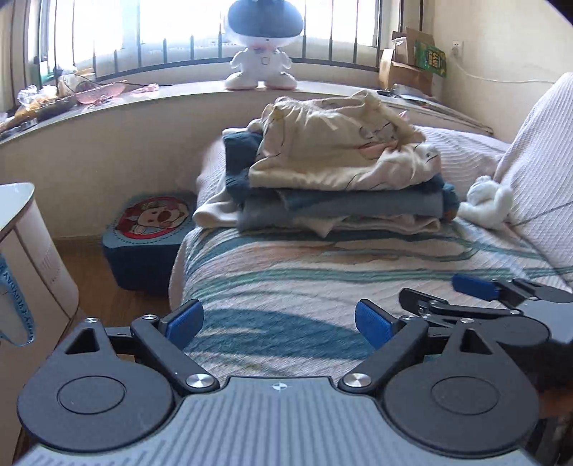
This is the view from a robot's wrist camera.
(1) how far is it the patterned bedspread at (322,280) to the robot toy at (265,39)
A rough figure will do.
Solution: Approximately 616 millimeters.
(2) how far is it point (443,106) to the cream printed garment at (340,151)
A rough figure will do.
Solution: Approximately 786 millimeters.
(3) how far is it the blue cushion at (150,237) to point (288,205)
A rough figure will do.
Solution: Approximately 414 millimeters.
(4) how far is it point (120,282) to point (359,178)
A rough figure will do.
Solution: Approximately 629 millimeters.
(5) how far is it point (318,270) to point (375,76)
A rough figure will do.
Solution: Approximately 1208 millimeters.
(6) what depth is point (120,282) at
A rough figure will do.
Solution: Approximately 614 millimeters.
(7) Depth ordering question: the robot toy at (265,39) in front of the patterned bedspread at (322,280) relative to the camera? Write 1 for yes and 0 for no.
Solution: 0
